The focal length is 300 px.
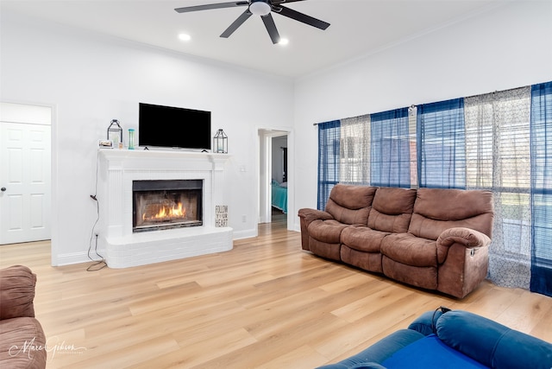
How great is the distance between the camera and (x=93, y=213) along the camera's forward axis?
4.11m

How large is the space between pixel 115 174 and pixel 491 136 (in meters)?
4.69

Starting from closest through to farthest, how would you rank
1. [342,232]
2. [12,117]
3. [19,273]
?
[19,273] < [342,232] < [12,117]

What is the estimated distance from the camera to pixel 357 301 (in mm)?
2848

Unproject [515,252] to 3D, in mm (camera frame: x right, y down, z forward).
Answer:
(2591, 738, 3246)

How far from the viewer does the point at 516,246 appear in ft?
10.6

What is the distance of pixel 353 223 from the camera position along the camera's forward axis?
4316mm

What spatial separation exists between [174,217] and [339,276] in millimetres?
2829

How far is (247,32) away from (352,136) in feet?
7.43

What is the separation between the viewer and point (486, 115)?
3441 millimetres

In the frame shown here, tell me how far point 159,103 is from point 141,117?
0.42 meters

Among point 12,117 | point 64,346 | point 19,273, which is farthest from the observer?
point 12,117

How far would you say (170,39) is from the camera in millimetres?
4242

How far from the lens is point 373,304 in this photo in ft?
9.10

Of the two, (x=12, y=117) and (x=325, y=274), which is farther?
(x=12, y=117)

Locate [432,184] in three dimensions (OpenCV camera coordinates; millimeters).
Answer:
(2054, 0, 3934)

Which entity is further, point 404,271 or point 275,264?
point 275,264

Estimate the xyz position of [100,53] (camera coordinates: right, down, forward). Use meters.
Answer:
(-2.41, -1.80, 4.12)

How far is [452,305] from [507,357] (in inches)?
68.3

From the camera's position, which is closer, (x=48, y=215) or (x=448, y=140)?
(x=448, y=140)

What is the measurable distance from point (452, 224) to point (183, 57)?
177 inches

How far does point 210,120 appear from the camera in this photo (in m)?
4.96

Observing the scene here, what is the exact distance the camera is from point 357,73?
495cm
